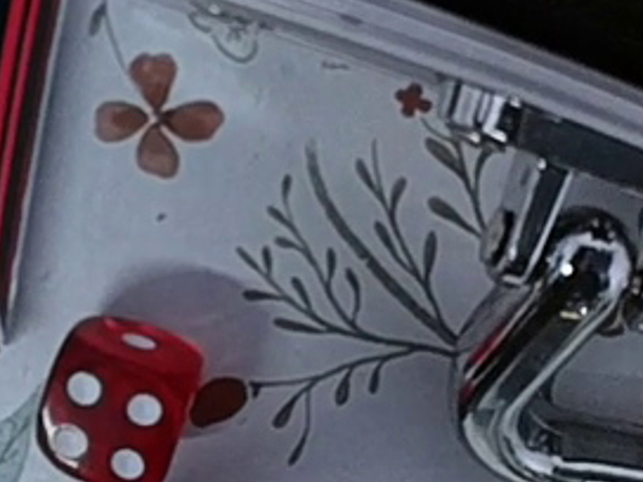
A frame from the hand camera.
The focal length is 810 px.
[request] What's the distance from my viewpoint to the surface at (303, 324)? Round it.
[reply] ~10 cm
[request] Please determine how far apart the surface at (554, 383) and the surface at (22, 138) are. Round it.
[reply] ~7 cm
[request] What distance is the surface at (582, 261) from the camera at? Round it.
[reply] ~7 cm
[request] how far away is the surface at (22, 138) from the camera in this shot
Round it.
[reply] ~9 cm
